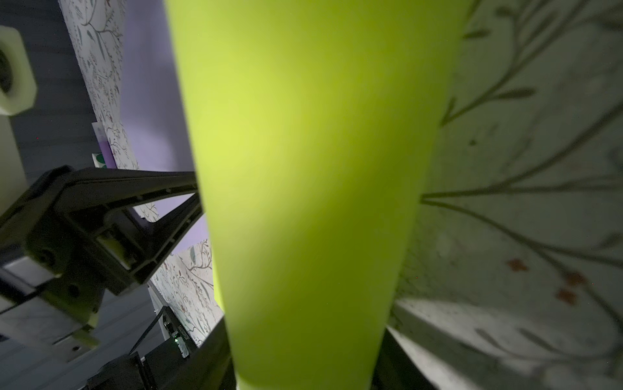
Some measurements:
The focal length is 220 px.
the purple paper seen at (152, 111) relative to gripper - left 152 millimetres, up 56 millimetres, forward 166 millimetres
